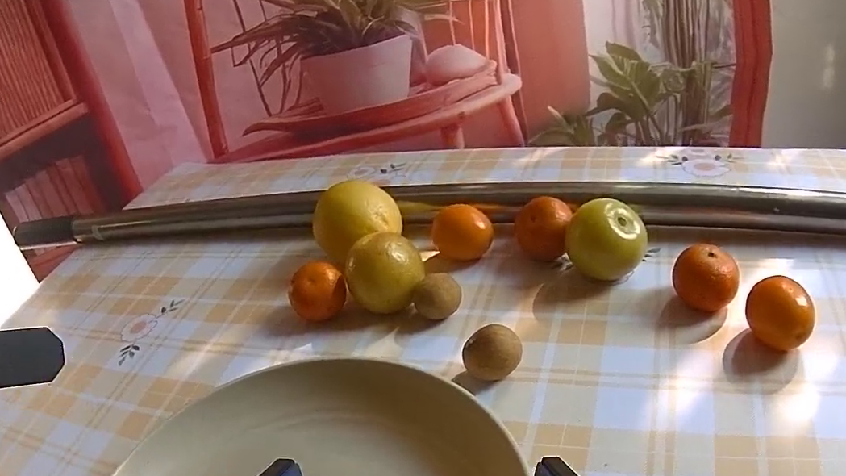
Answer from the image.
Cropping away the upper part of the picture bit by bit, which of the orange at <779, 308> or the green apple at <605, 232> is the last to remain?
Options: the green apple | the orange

the orange

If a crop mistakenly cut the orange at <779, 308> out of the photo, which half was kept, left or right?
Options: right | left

left

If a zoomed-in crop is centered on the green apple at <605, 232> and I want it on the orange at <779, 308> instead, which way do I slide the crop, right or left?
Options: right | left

right

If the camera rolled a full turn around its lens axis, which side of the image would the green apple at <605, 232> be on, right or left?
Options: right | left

right

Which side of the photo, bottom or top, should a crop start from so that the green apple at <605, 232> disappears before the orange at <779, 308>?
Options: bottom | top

top

